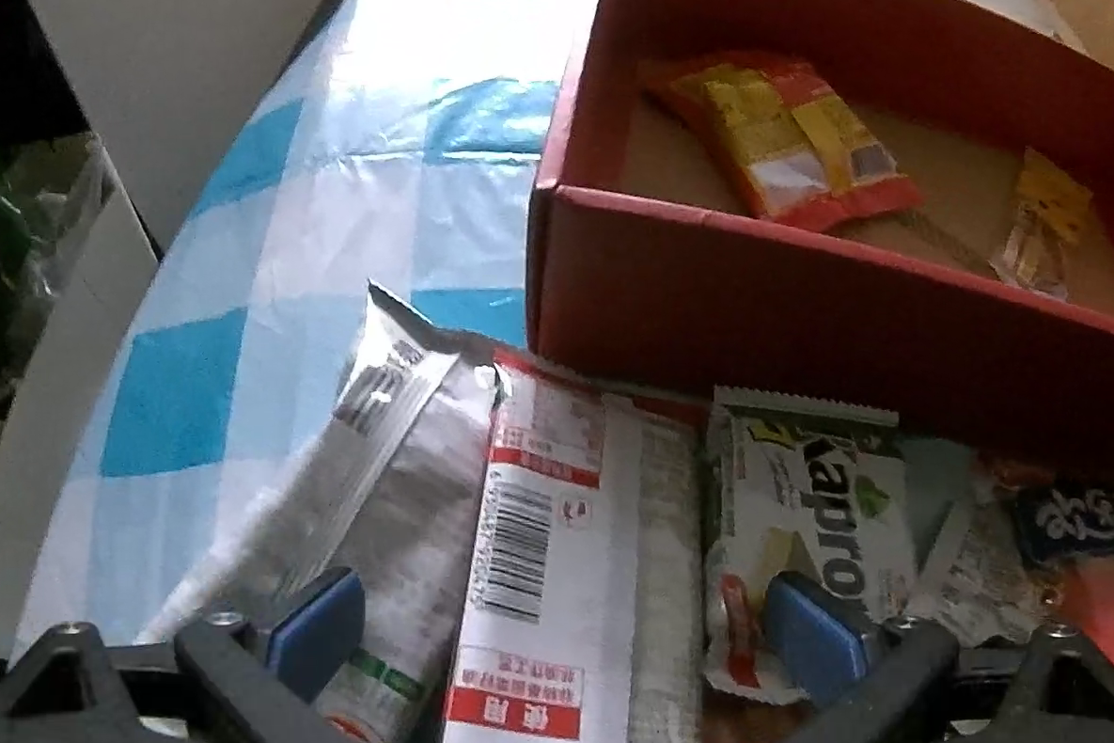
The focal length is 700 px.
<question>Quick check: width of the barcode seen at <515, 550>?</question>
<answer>1.2 cm.</answer>
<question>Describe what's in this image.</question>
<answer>A two-jaw gripper with blue pads is over several packaged items on a table with a blue and white checked covering, next to an open red box holding a couple of colorful packets.</answer>
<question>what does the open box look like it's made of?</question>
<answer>It looks like cardboard.</answer>
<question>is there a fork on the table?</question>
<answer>No, there's no fork in view.</answer>
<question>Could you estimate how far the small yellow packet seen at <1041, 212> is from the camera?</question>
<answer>24.8 cm.</answer>
